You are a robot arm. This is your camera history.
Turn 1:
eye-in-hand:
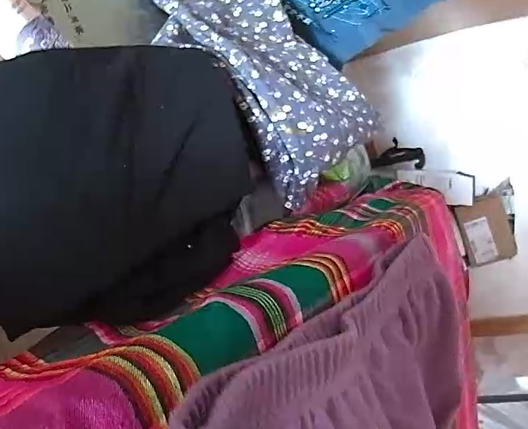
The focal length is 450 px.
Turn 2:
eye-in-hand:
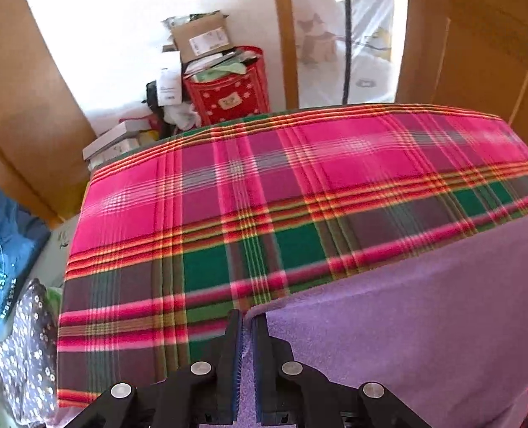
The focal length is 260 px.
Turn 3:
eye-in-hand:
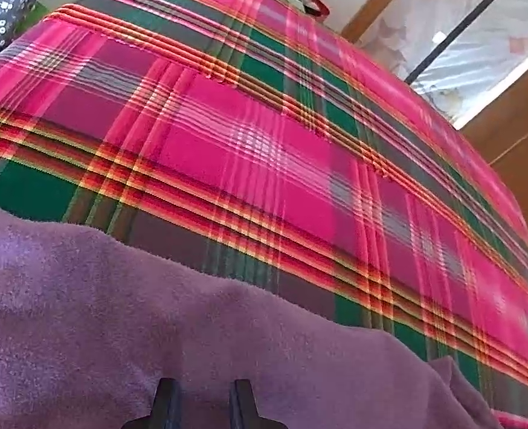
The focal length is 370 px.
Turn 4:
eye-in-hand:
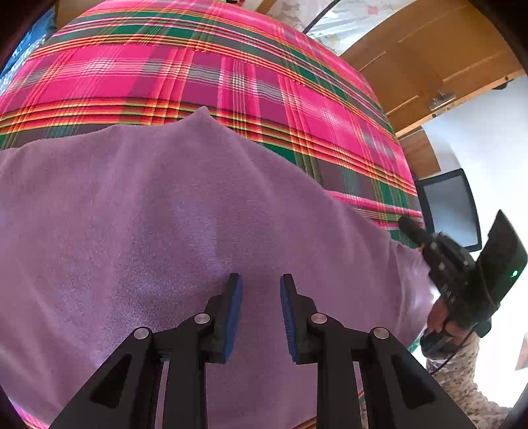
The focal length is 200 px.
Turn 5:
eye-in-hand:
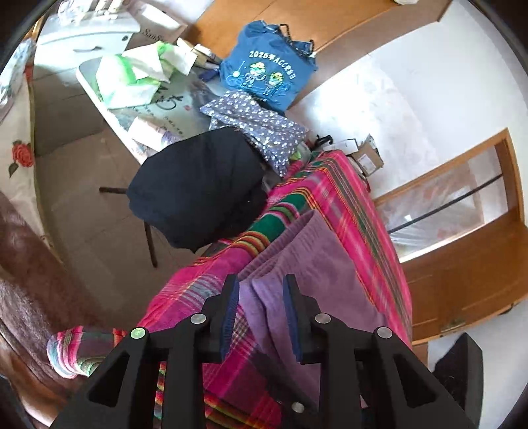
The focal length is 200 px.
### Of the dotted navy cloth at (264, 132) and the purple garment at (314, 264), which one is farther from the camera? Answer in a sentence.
Between the purple garment at (314, 264) and the dotted navy cloth at (264, 132), the more distant from the lens is the dotted navy cloth.

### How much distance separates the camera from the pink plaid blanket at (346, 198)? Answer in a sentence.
From where the picture was taken, the pink plaid blanket at (346, 198) is about 0.429 m away.

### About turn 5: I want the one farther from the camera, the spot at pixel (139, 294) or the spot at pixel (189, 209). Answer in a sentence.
Checking the spot at pixel (139, 294) against the spot at pixel (189, 209), the farther from the camera turns out to be the spot at pixel (139, 294).

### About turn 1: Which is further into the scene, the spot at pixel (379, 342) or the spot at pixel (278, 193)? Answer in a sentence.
Depth comparison of the spot at pixel (379, 342) and the spot at pixel (278, 193): the farther is the spot at pixel (278, 193).

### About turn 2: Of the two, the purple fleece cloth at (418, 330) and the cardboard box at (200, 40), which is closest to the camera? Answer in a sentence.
Of the purple fleece cloth at (418, 330) and the cardboard box at (200, 40), the one in front from the camera's view is the purple fleece cloth.

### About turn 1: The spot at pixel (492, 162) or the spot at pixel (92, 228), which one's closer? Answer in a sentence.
Between the spot at pixel (492, 162) and the spot at pixel (92, 228), the nearer to the camera turns out to be the spot at pixel (92, 228).

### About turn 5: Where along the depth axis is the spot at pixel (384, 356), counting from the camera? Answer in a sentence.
Seen from the camera, the spot at pixel (384, 356) lies at a depth of 0.050 m.

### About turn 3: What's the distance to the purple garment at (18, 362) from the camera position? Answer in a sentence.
The purple garment at (18, 362) sits 0.079 m from the camera.

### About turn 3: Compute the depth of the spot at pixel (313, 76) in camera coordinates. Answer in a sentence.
The spot at pixel (313, 76) sits 0.338 m from the camera.

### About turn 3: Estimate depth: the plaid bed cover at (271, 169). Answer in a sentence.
Along the camera's viewing axis, the plaid bed cover at (271, 169) is 0.220 m out.

